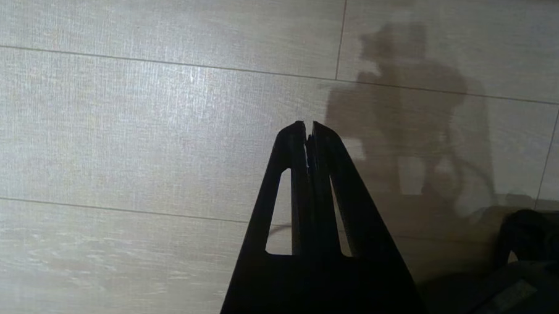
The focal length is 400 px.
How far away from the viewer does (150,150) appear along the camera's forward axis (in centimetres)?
50.6

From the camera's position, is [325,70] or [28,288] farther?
[28,288]

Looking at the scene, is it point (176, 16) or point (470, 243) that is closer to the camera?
point (176, 16)

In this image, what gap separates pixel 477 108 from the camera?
505 millimetres

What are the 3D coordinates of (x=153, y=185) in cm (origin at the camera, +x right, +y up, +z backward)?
(-16.3, -3.6, -51.7)

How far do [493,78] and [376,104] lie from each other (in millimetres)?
147

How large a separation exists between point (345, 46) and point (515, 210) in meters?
0.313

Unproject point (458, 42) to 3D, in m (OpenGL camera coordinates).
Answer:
(0.217, 0.139, -0.488)

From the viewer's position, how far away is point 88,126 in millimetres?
499

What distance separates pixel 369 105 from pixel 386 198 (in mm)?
125

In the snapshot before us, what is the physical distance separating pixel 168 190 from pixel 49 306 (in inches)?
9.69

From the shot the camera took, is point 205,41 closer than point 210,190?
Yes

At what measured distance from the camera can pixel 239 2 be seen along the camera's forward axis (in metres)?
0.472

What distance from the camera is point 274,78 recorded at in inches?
19.36

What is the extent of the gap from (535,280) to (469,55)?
274 mm

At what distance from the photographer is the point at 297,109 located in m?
0.501

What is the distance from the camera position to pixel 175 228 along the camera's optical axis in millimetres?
530

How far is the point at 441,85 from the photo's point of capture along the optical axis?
499 millimetres

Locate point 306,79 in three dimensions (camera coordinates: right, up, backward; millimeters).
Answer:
(33, 95, -493)

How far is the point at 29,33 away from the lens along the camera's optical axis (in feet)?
1.551

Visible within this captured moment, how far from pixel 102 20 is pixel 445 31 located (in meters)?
0.411
